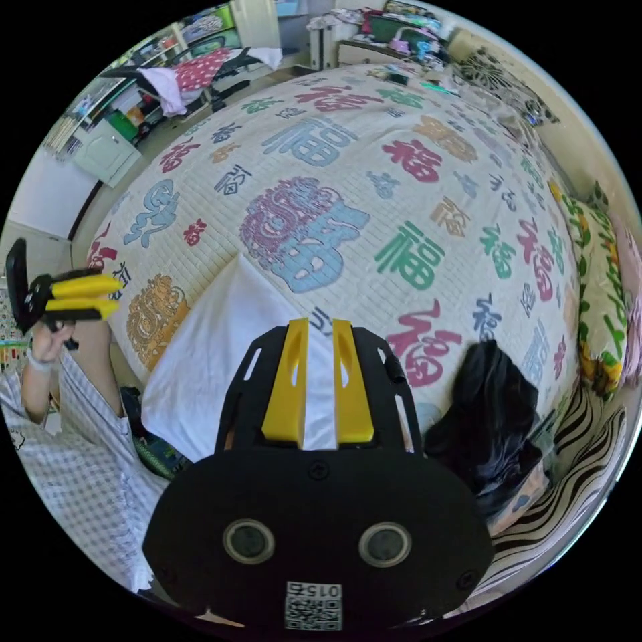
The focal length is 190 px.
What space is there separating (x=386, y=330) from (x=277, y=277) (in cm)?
16.3

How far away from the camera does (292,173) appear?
246mm

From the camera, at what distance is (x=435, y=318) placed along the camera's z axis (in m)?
0.238

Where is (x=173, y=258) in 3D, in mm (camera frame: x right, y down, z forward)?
(-254, -114, 251)

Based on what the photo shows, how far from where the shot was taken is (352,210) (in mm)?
246

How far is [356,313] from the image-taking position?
244 millimetres

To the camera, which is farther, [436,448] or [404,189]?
[404,189]

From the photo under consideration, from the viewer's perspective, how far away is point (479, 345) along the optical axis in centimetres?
23.0

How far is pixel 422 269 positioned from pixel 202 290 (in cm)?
32.8

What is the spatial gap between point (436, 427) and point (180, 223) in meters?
0.551

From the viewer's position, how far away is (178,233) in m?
0.250

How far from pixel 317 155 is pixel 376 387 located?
1.187 feet

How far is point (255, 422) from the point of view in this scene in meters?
0.061

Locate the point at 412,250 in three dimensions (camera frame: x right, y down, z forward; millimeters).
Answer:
(132, -108, 243)

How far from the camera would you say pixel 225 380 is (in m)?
0.240

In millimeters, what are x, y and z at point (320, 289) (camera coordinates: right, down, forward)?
(-1, -46, 244)

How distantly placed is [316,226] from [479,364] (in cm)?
32.2

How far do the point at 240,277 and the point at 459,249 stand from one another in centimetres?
34.0

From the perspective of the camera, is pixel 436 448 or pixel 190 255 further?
pixel 190 255

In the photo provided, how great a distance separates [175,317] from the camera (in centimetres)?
25.1
